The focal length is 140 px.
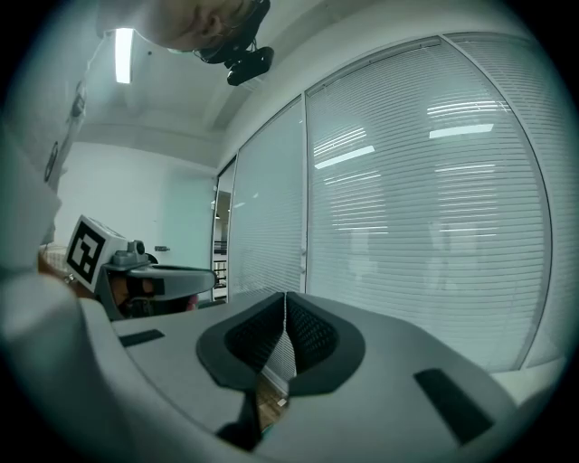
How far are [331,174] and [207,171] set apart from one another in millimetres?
2284

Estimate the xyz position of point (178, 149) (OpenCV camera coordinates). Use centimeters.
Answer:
(-186.6, -132.8, 171.2)

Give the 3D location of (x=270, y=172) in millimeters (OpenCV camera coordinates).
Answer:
(-144, -421, 963)

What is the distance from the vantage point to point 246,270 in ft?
3.64

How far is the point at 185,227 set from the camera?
180.5 cm

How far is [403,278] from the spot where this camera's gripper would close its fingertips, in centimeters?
50.4

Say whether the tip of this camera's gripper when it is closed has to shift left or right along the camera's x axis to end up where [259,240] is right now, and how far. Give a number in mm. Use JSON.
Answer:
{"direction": "left", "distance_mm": 224}

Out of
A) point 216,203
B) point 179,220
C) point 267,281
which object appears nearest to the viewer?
point 267,281

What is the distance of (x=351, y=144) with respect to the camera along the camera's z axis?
0.55 metres

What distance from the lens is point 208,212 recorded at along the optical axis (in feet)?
6.75

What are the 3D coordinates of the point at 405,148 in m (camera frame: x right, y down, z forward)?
(0.440, -0.307, 0.384)

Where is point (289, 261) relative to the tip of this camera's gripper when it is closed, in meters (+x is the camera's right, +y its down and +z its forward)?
(-0.001, 0.134, 0.659)

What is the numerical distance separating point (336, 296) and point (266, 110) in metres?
1.69

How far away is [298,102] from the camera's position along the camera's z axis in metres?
0.82

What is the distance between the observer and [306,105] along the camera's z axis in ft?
2.49

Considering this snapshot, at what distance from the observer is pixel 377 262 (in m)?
0.46

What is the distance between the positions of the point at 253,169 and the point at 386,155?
41.13 inches

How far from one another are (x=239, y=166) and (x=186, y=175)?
3.879 feet

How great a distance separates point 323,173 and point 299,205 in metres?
0.21

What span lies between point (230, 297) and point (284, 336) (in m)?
0.85

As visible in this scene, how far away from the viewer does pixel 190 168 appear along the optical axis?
1.85 m

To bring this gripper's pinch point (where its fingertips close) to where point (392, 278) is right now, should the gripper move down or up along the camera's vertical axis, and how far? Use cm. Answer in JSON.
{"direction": "down", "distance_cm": 12.5}

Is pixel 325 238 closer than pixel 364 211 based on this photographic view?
No

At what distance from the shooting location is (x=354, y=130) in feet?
1.75

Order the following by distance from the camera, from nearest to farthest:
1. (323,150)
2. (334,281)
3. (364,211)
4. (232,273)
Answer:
(364,211) → (334,281) → (323,150) → (232,273)

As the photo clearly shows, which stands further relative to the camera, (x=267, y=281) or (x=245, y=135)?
(x=245, y=135)

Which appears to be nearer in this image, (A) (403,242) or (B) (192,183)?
(A) (403,242)
